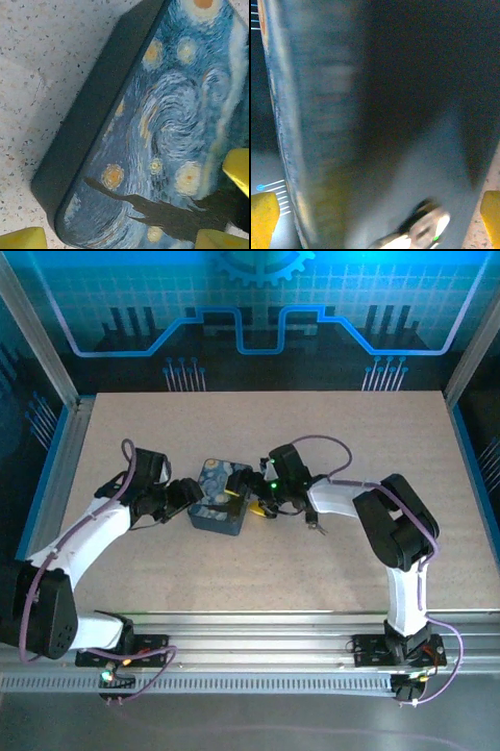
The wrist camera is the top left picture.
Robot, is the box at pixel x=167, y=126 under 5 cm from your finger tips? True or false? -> false
